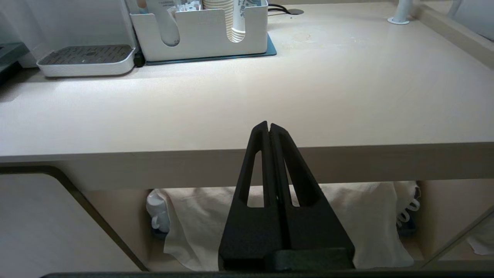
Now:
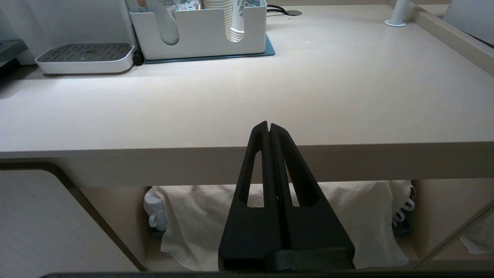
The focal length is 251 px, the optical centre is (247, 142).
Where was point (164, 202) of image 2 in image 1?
[167, 203]
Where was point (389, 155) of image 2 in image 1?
[393, 155]
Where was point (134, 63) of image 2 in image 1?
[135, 65]
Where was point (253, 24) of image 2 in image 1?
[254, 24]
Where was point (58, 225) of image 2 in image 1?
[61, 227]
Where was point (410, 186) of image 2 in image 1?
[415, 186]
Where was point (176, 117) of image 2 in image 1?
[177, 119]
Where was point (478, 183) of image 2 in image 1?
[485, 183]
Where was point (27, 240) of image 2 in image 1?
[30, 242]
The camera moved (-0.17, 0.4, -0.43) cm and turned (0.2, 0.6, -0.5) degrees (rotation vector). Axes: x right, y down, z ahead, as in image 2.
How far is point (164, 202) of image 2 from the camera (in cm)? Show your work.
Same point in image 1: (167, 203)
Lens distortion: small
With the camera's turn undone = (167, 203) rotated by (-0.2, -0.6, 0.5) degrees = (163, 203)
Shift in x = 163 − 164 = -1 px, too small to triangulate
Depth ≈ 67.8 cm
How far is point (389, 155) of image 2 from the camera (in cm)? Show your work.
Same point in image 1: (393, 155)
Lens distortion: small
With the camera's turn undone = (393, 155) rotated by (-0.2, -0.6, 0.5) degrees = (389, 157)
Shift in y = 157 − 155 = 2 px, too small to triangulate
Depth ≈ 38.0 cm
